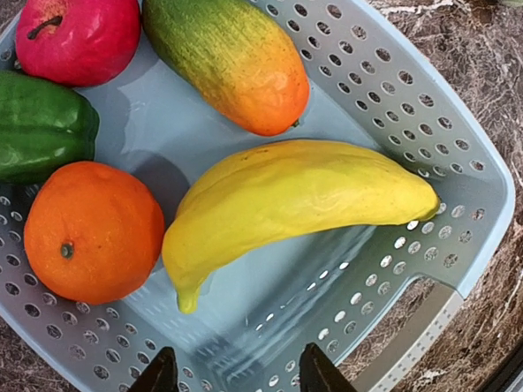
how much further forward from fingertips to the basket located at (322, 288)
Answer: 8.5 centimetres
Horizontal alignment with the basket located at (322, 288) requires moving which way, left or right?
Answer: right
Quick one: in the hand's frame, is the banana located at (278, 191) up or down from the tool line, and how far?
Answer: up: 4.3 centimetres
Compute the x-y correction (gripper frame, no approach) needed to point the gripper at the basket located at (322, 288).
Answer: right: 5.5 centimetres, down: 4.2 centimetres
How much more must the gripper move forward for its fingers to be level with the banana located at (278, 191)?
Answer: 4.4 centimetres
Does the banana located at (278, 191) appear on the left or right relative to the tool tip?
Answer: right
